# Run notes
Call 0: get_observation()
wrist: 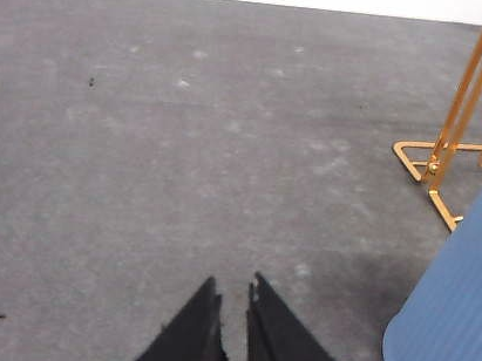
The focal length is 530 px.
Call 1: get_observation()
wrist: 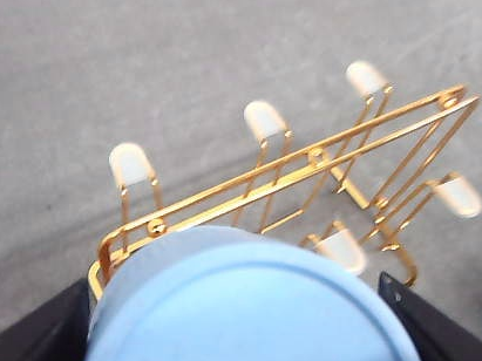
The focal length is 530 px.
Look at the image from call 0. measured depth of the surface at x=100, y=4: 62 centimeters
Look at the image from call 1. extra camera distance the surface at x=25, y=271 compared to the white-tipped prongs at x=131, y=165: 11 centimeters
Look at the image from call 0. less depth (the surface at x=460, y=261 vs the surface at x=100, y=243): The surface at x=460, y=261
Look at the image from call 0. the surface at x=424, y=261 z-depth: 32 centimeters
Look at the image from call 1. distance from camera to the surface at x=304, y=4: 60 centimeters
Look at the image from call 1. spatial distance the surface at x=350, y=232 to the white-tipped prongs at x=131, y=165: 23 centimeters
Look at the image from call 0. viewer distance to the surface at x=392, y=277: 30 centimeters
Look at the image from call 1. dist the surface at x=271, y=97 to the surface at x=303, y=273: 45 centimeters
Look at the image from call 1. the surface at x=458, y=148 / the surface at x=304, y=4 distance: 23 centimeters
